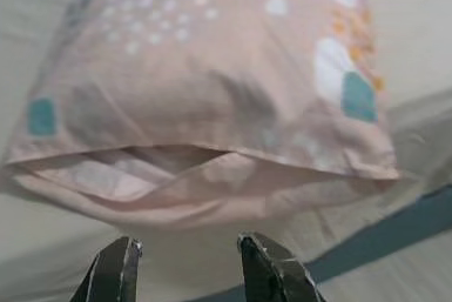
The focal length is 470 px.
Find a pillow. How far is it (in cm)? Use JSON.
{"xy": [206, 89], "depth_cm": 48.4}
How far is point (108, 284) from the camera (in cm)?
8.6
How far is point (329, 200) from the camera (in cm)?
51.3
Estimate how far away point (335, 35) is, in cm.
49.4
